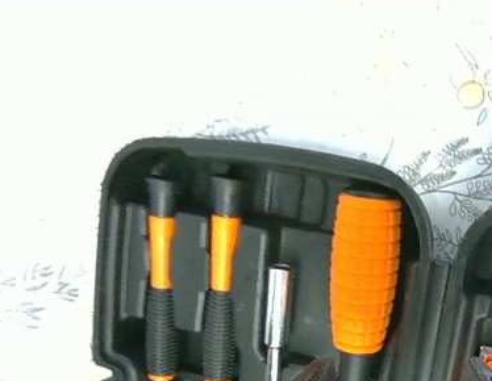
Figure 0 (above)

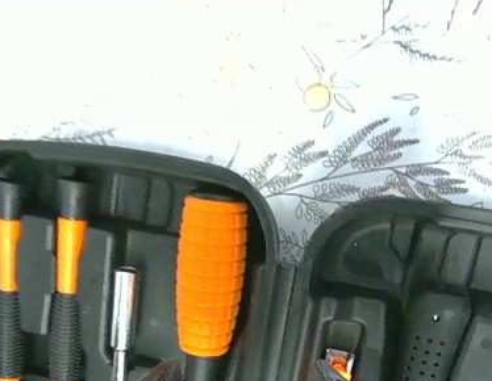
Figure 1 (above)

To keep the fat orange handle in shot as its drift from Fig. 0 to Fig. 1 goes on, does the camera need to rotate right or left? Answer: left
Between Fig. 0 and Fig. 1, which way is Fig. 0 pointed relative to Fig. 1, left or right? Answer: left
